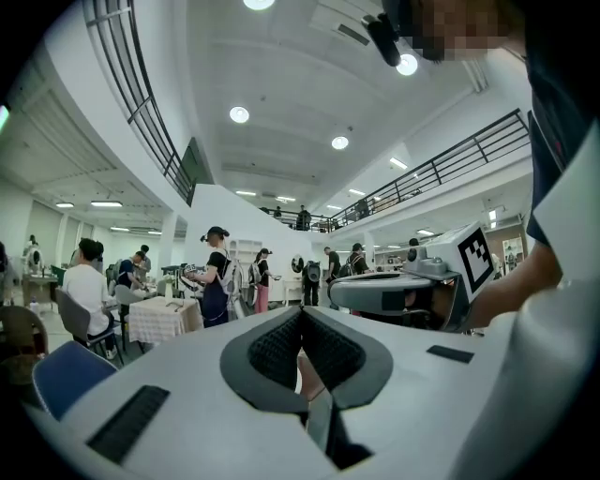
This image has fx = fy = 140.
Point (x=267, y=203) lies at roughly 10.03 meters from the camera.
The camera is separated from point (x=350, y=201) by 9.87 meters.
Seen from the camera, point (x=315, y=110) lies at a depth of 4.15 meters.
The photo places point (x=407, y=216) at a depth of 3.93 meters.
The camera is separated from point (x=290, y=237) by 5.42 meters.
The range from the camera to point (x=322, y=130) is 5.00 meters.
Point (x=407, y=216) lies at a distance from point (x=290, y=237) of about 4.19 meters.
